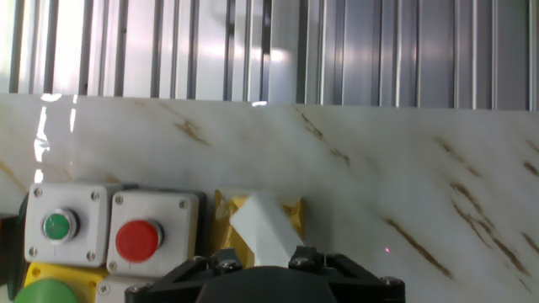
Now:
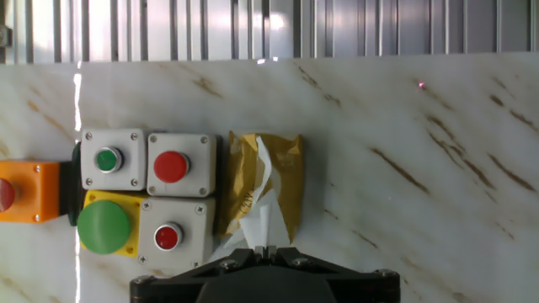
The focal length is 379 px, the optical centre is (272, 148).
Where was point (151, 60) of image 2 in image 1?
[126, 95]
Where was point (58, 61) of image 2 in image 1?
[14, 91]
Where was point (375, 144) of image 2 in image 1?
[389, 212]
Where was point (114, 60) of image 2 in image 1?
[83, 93]
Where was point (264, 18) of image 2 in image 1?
[264, 52]
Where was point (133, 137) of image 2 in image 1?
[94, 197]
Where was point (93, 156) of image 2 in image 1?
[40, 219]
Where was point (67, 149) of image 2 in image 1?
[15, 200]
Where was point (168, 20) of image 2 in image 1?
[151, 48]
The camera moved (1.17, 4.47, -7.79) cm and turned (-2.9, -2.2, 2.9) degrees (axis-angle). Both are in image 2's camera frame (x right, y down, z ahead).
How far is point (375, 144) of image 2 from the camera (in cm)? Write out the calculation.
In image 1: (389, 212)
Lens distortion: small
Without the rotation = (389, 212) rotated by (2.9, 2.2, -2.9) degrees = (407, 187)
Disparity in y = 187 - 144 = 43 px
Pixels from centre = 187 - 148 = 39 px
Depth = (focal length · move down - pixels from centre · move ahead) / disparity = (379 · 4.47 - 39 · (-7.79)) / 43 = (1694.13 - (-303.81)) / 43 = 1997.94 / 43 = 46.5 cm
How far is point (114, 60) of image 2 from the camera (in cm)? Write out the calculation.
In image 1: (83, 93)
Lens distortion: small
Without the rotation = (83, 93) rotated by (2.9, 2.2, -2.9) degrees = (96, 84)
Disparity in y = 84 - 60 = 24 px
Pixels from centre = 84 - 148 = -64 px
Depth = (focal length · move down - pixels from centre · move ahead) / disparity = (379 · 4.47 - (-64) · (-7.79)) / 24 = (1694.13 - 498.56) / 24 = 1195.57 / 24 = 49.8 cm
